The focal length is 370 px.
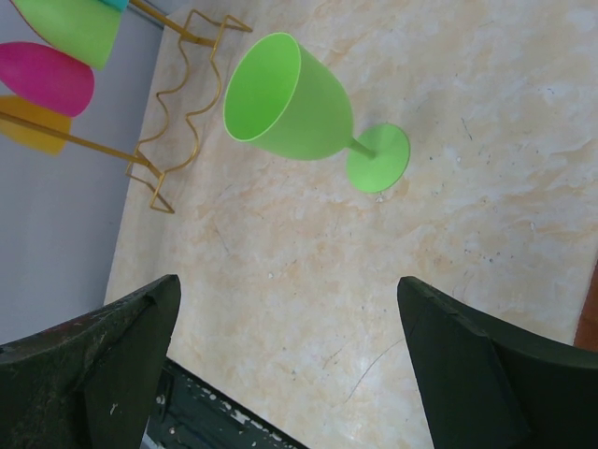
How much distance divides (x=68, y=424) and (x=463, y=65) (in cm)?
38.2

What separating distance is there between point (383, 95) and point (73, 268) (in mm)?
758

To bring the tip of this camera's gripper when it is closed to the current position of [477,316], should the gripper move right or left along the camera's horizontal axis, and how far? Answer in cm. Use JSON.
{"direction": "right", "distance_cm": 5.1}

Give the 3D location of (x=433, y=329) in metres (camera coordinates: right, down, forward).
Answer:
(0.041, 0.031, 0.112)

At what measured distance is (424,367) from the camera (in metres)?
0.12

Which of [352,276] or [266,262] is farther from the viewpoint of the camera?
[266,262]

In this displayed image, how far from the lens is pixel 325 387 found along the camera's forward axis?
0.38 metres

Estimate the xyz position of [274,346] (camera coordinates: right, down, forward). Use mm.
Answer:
(-29, 141, 432)

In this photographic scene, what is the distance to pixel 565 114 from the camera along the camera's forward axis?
0.27 metres

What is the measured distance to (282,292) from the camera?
440mm

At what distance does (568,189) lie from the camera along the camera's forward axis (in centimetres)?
26.5

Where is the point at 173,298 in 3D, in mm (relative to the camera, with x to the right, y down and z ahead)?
(-48, 27, 139)

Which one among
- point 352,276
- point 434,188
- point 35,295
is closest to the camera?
point 434,188

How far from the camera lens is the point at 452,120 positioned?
334mm

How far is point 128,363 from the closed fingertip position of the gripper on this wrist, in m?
0.07

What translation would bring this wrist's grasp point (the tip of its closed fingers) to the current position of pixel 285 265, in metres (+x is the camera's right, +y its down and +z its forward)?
(-0.013, 0.025, 0.296)

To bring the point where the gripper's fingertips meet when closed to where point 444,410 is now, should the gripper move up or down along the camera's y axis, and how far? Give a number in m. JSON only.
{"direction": "down", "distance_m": 0.032}

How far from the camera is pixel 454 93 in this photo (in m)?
0.34

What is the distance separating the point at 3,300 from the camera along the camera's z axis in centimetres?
72.1

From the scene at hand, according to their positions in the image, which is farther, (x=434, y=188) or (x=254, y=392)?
(x=254, y=392)

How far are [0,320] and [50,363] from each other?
2.840ft

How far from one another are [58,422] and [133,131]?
918 millimetres

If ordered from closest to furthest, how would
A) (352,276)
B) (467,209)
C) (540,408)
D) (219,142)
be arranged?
(540,408) < (467,209) < (352,276) < (219,142)

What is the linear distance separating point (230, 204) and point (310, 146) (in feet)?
0.95

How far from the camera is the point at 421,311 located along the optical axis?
0.397ft

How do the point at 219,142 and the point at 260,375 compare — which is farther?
the point at 219,142

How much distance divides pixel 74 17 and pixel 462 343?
1.817ft
